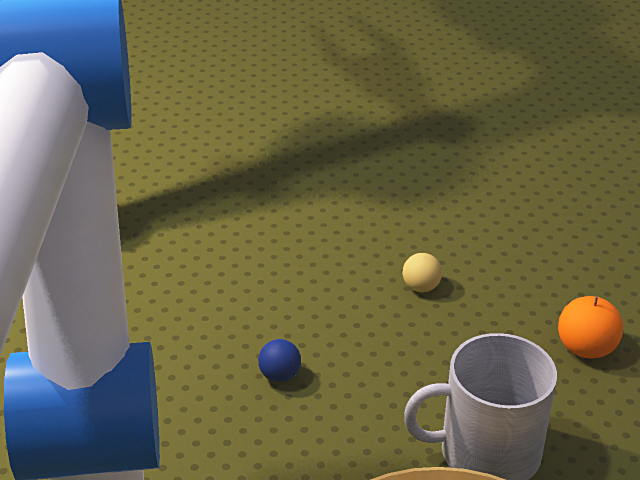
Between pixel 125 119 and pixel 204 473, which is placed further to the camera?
pixel 204 473

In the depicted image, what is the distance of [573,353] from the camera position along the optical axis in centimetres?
109.3

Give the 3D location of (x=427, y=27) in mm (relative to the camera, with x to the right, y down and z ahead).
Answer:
(151, -299, 1611)

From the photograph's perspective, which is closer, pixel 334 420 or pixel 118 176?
pixel 334 420

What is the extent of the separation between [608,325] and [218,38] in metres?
0.755

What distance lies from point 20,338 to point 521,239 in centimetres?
53.1

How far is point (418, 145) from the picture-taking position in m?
1.374

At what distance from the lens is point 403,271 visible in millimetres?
1151

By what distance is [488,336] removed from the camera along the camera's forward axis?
0.969m

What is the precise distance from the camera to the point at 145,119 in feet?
4.645

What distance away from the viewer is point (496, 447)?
0.933 m

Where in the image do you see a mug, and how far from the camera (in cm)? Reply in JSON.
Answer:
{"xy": [485, 424], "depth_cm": 92.0}

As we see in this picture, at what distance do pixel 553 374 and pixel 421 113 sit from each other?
1.867ft

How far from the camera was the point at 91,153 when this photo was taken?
0.714 meters

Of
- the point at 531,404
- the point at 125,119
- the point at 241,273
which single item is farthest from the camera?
the point at 241,273

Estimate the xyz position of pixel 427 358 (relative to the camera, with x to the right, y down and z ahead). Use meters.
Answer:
(0.102, 0.113, 1.086)

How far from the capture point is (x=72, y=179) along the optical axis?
0.709m

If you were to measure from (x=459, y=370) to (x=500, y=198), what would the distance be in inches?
14.33
